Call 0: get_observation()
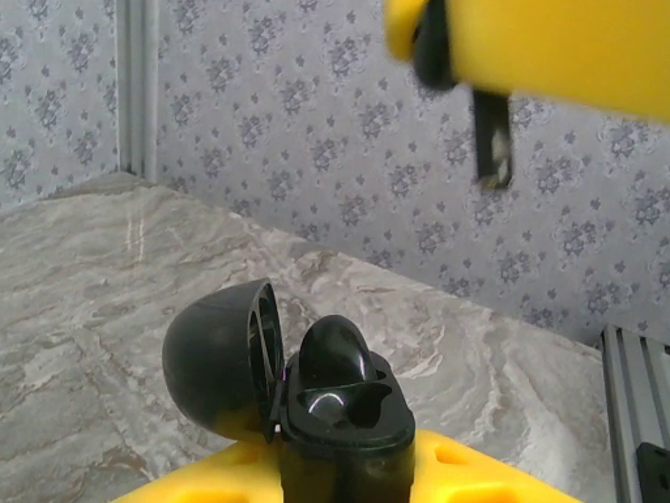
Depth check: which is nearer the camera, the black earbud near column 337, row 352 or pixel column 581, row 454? the black earbud near column 337, row 352
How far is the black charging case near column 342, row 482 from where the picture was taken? 6.7 cm
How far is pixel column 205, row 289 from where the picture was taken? 55.4 cm
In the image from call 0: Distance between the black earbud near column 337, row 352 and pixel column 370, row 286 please 54.5 cm
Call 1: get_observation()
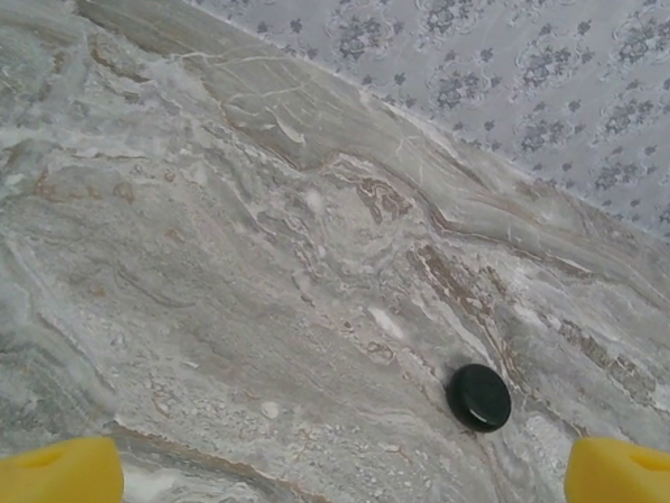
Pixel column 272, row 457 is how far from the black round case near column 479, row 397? 15.3 cm
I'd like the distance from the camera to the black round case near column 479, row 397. 35.3 cm
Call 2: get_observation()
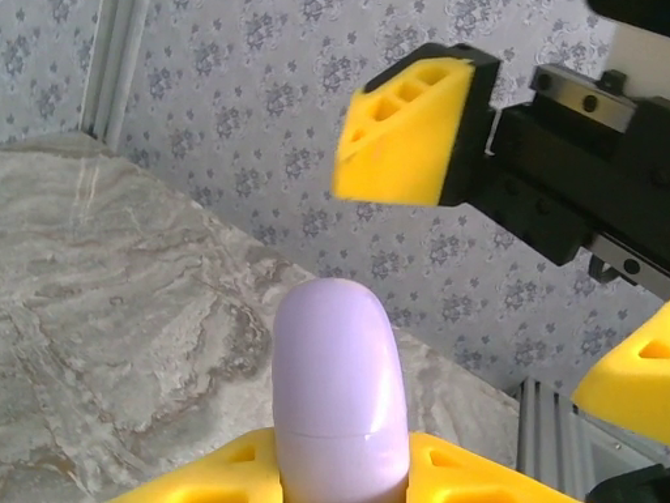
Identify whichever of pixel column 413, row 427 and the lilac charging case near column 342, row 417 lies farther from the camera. pixel column 413, row 427
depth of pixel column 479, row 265 67.7 cm
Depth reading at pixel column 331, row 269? 75.4 cm
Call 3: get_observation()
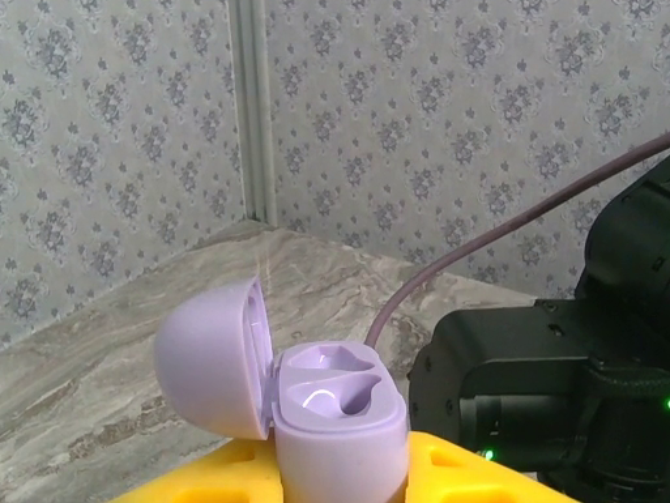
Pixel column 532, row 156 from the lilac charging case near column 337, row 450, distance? 68.2 cm
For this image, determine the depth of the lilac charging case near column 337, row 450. 6.8 cm
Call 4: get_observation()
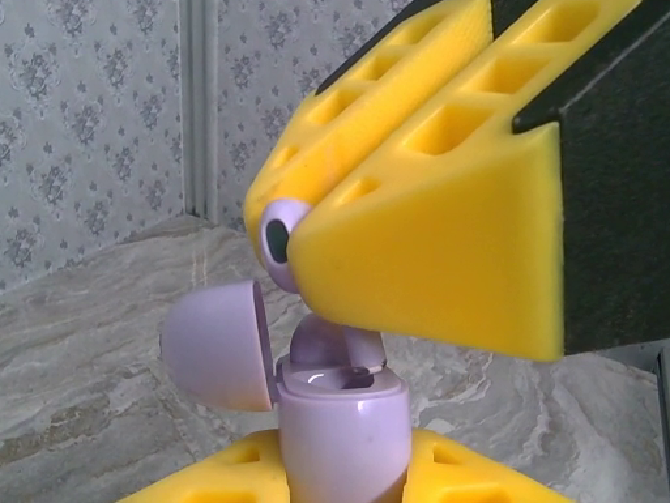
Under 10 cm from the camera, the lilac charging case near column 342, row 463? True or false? true
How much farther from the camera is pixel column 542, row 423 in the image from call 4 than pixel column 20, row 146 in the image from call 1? 18.2 cm
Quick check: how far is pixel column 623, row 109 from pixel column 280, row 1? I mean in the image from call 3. 50.2 cm
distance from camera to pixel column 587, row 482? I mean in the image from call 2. 56.9 cm
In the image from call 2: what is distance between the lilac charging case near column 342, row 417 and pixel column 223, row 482 1.9 cm
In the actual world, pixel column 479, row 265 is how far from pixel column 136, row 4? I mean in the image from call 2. 57.8 cm
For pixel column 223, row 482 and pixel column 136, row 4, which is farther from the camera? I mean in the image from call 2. pixel column 136, row 4
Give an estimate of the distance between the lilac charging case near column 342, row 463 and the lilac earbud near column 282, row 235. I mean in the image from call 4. 3.4 cm
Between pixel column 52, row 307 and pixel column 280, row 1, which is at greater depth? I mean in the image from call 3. pixel column 280, row 1
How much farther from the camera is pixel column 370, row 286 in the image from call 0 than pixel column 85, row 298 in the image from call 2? 14.3 cm
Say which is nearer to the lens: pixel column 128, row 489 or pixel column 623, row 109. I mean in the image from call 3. pixel column 128, row 489
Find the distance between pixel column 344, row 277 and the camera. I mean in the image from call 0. 63.1 cm
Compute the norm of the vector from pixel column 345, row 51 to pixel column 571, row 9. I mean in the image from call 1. 20.8 cm
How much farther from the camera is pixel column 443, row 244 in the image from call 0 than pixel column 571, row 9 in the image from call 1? 23.8 cm
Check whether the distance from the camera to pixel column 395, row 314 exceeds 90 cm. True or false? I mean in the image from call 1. false
